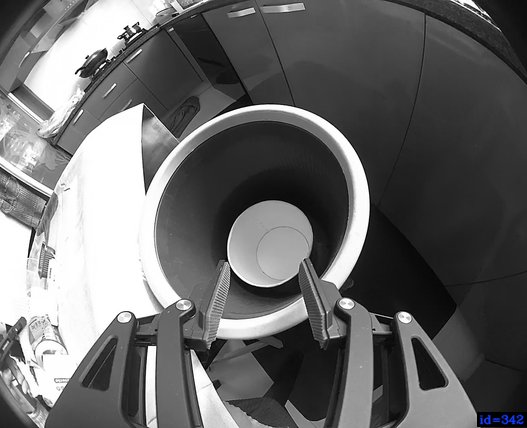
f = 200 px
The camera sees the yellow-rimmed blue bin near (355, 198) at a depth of 0.149 metres.
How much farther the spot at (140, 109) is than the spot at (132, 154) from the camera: 0.060 metres.
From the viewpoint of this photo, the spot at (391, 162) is 0.424 metres away.
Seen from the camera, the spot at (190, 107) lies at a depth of 1.432 metres.
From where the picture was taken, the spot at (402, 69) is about 0.197 metres away.
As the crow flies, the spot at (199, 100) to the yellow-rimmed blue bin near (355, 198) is 1.696 metres.
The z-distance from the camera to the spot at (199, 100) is 1.421 metres.
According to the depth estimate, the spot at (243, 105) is 1.176 metres from the camera.
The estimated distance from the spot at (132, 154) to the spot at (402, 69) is 0.455 metres.
